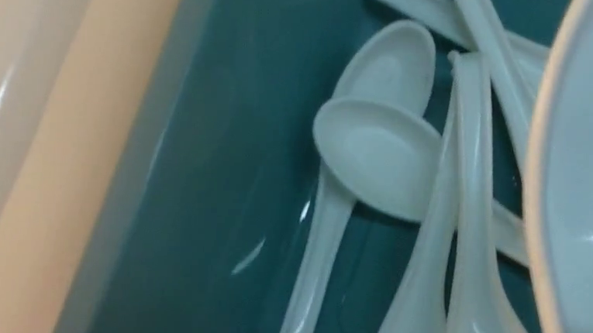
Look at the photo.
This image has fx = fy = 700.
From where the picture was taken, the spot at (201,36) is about 24.2 centimeters away.
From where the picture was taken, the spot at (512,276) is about 26.4 centimeters away.
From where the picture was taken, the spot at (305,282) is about 28.7 centimeters away.
